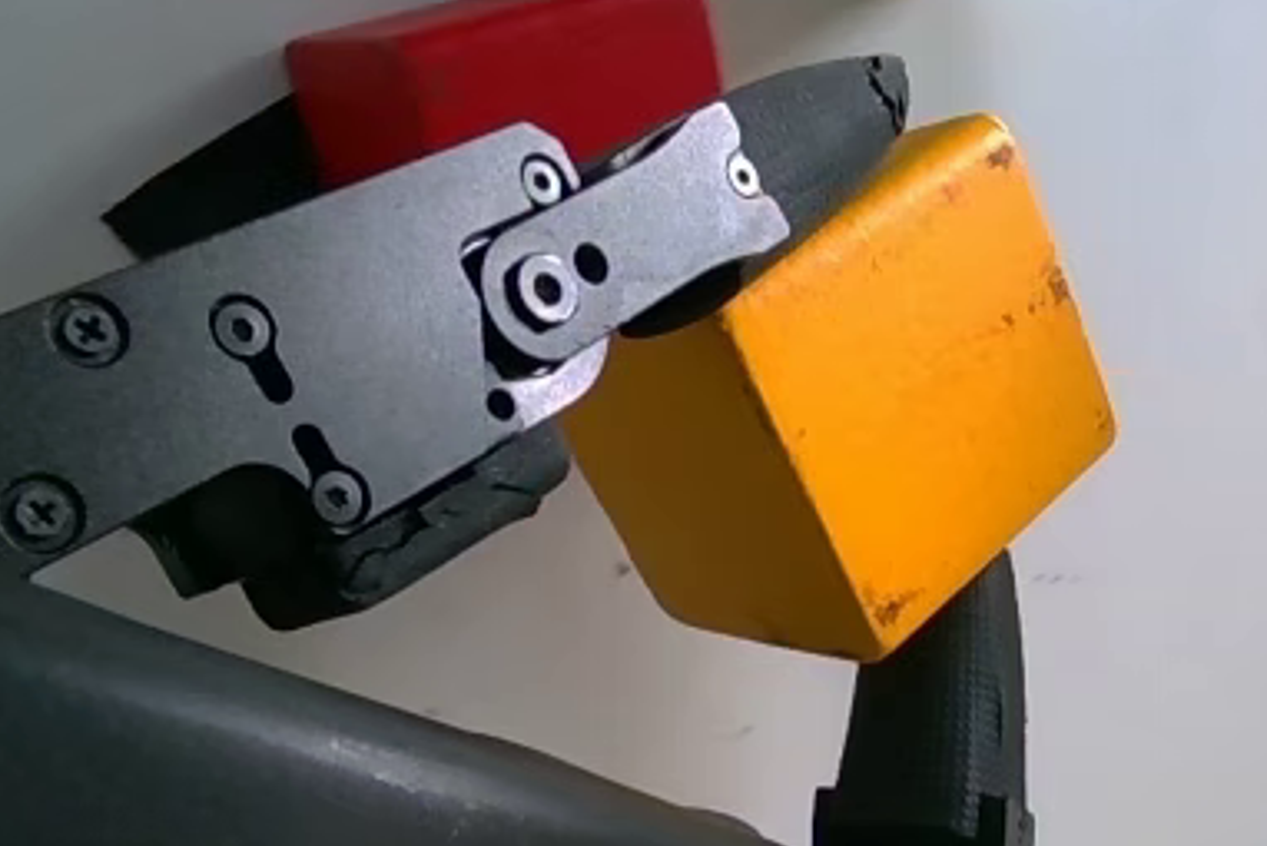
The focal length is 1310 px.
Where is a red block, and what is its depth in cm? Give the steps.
Location: (598, 61)
Edge pixels: (310, 123), (713, 42)
Span in the image = √((713 - 310)² + (123 - 42)²) = 411 px
Physical span ≈ 6.4 cm
Distance = focal length × physical span / span in the image = 1310 × 6.4 / 411 = 20.4 cm
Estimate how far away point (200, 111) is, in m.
0.202
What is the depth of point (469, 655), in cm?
25.8
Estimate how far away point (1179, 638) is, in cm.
40.4
